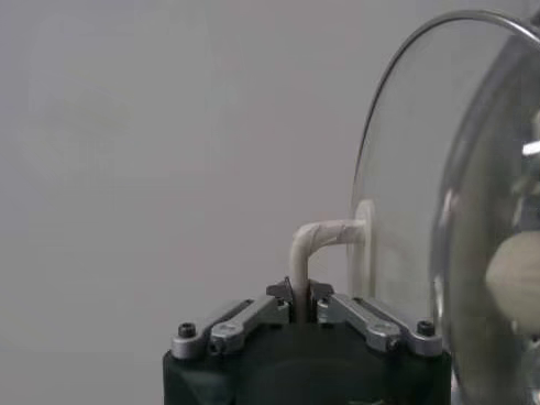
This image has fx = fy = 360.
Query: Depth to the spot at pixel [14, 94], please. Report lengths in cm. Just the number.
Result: 51.5
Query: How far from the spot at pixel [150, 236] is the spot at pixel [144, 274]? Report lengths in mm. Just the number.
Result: 56
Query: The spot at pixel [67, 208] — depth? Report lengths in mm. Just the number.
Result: 522
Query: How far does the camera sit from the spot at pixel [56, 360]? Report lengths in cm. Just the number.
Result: 51.6
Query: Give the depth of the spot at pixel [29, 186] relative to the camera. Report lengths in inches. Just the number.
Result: 20.6
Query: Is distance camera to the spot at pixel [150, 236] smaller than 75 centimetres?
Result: Yes.
